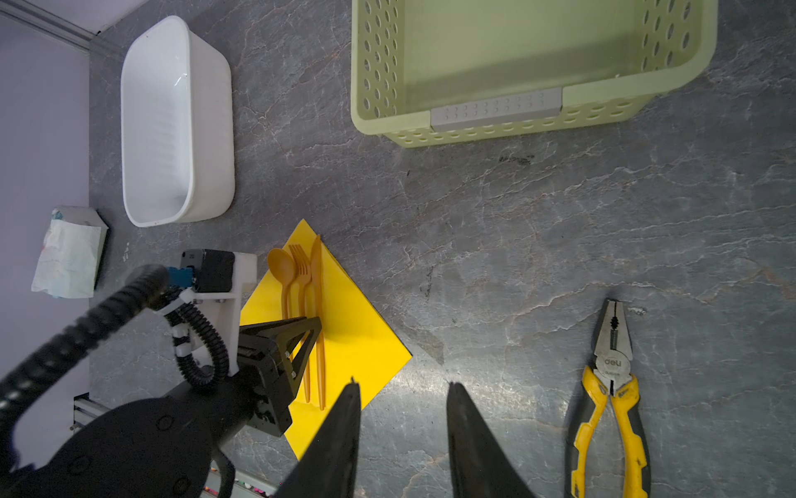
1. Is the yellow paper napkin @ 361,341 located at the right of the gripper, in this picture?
no
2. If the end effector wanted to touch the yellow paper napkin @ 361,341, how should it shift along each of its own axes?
left by 4.2 cm, down by 14.4 cm and forward by 16.6 cm
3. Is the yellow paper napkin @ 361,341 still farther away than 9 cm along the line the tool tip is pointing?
yes
